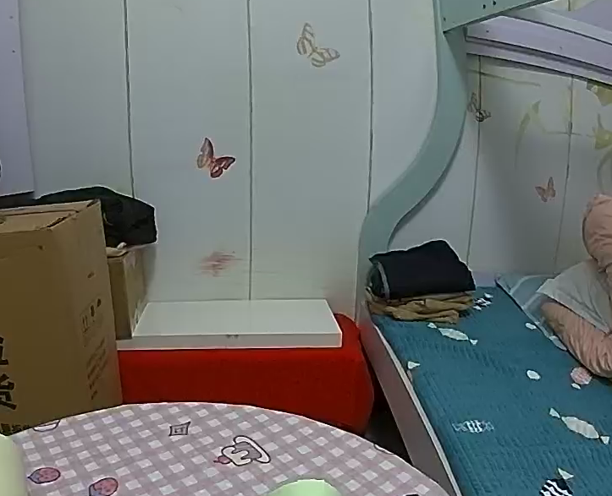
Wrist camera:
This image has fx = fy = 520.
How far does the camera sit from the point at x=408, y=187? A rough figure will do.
1.8 m

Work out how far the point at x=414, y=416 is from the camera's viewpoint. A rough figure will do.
1.2 m

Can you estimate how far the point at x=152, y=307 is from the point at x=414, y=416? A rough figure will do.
1.0 m

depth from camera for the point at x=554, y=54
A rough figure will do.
1.7 m

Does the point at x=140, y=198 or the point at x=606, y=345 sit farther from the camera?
the point at x=140, y=198

